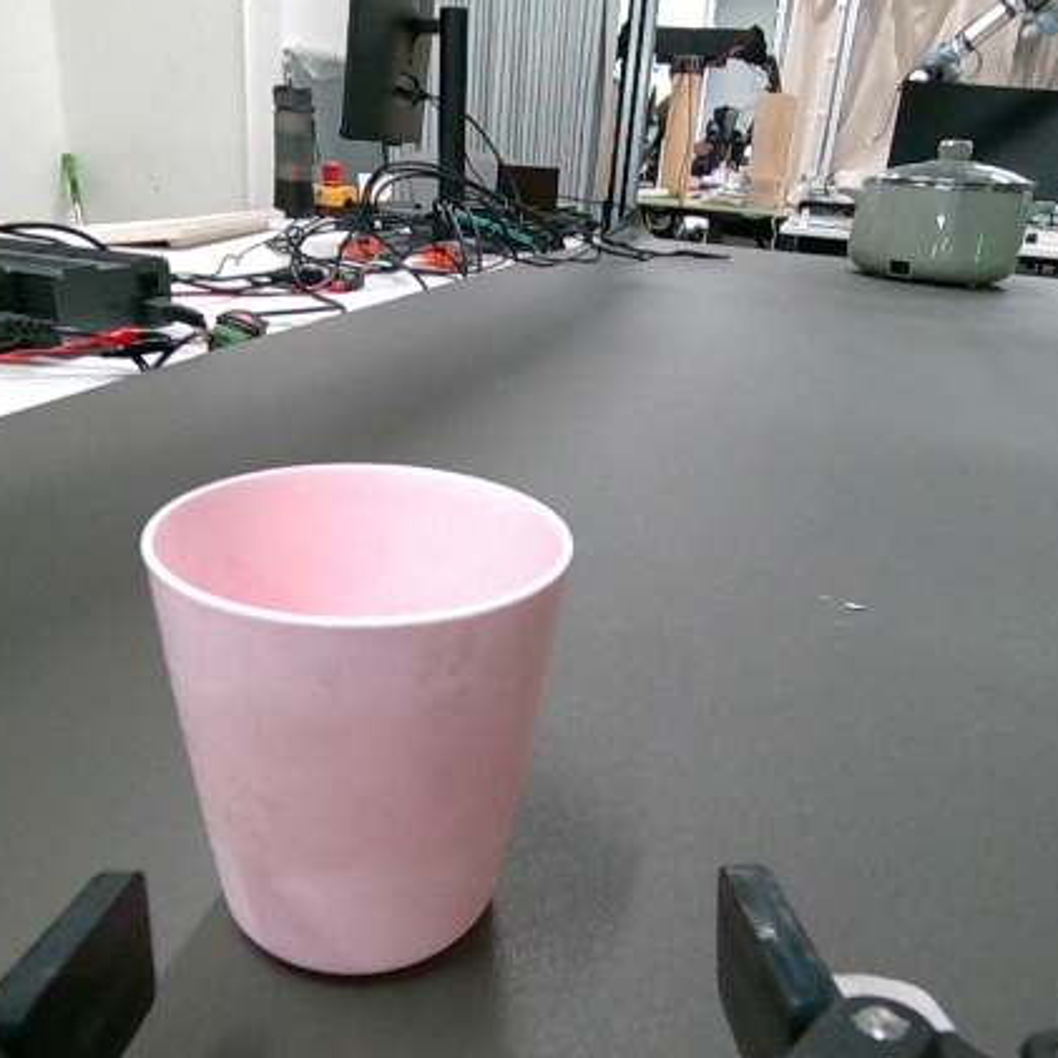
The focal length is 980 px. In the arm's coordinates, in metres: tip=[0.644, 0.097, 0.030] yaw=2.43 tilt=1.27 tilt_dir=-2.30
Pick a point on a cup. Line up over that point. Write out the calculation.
Cup: pixel (355, 709)
Where the gripper would land: (439, 934)
Gap right in the picture ~ -0.013 m
Gap up in the picture ~ 0.002 m
Picture right, in the arm's axes = (cos(yaw), sin(yaw)) = (cos(2.43), sin(2.43)) = (-0.757, 0.653)
Picture up, in the arm's axes = (-sin(yaw), cos(yaw)) = (-0.653, -0.757)
Move = gap right * picture right + gap up * picture up = -0.013 * (-0.757, 0.653) + 0.002 * (-0.653, -0.757) = (0.009, -0.010) m
Goal = tip + move = (0.644, 0.097) + (0.009, -0.010) = (0.653, 0.087) m
Distance to move = sqrt(0.009**2 + (-0.010)**2) = 0.013 m
Lined up to begin with (within 0.02 m)? 0.013 < 0.02, so yes
